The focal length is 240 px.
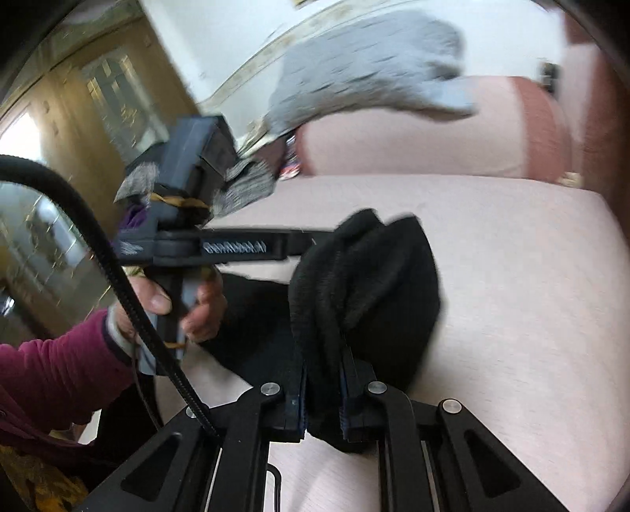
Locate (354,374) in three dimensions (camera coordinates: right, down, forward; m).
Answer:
(0.014, 0.038, 0.087)

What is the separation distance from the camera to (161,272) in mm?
148

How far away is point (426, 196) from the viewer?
1.217 ft

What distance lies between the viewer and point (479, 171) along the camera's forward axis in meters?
0.390

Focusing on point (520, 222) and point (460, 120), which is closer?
point (520, 222)

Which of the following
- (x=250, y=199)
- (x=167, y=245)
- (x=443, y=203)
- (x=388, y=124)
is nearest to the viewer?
(x=167, y=245)

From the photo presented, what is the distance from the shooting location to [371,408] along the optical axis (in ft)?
0.239

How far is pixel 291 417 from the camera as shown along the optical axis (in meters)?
0.069

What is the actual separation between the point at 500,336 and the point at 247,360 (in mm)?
265

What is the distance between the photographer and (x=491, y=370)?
0.166 metres

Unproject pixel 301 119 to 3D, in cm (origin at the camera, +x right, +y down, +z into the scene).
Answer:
(-4.3, -43.7, 58.6)

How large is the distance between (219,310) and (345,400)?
5.29 inches

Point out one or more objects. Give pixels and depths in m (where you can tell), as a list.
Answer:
- black pants [378, 276]
- pink armrest [414, 134]: 0.478 m
- grey quilted blanket [366, 67]: 0.410 m
- pink quilted sofa seat [532, 295]
- wooden cabinet [99, 99]

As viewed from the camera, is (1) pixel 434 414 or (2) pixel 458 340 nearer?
(1) pixel 434 414

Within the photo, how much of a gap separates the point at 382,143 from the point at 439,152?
145mm

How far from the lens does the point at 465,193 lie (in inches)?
13.71

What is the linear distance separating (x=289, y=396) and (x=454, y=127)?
0.581m

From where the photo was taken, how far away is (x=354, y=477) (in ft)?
0.478
